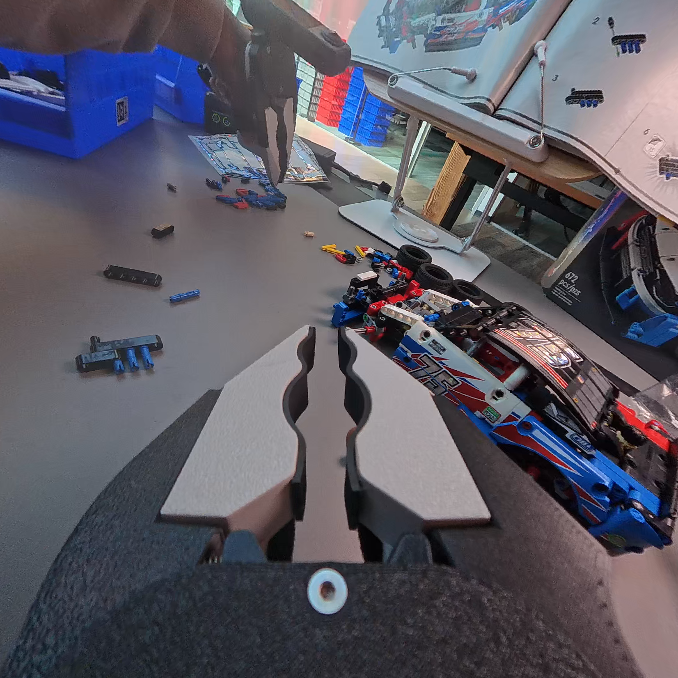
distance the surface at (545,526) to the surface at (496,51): 487 mm
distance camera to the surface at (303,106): 4934 mm
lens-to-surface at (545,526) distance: 61 mm
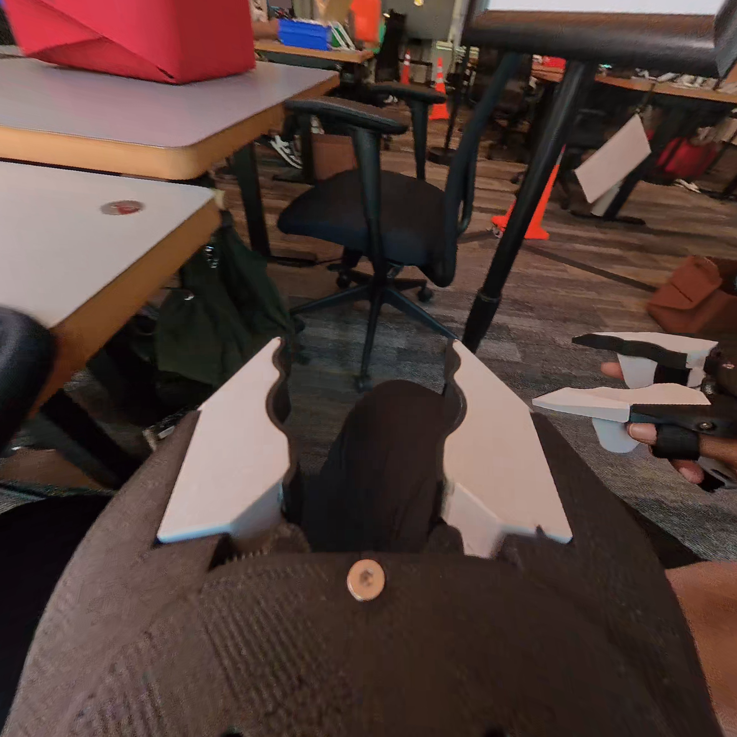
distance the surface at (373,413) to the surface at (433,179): 3122 mm
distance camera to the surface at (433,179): 2812 mm
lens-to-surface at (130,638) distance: 46 mm
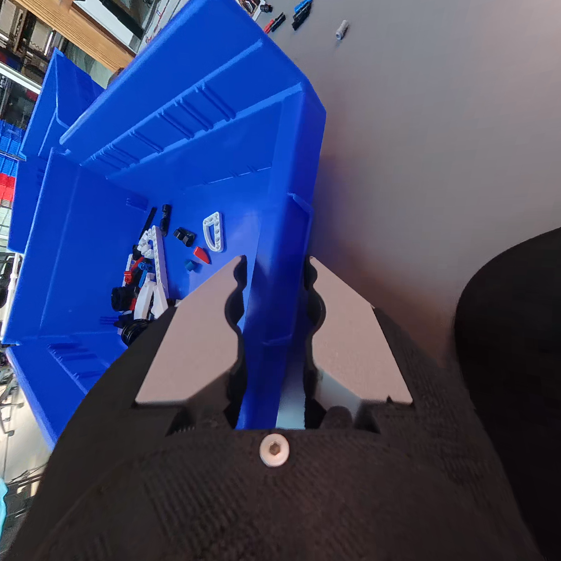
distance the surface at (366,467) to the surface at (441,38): 215 mm
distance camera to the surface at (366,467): 48 mm
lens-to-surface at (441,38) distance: 145 mm
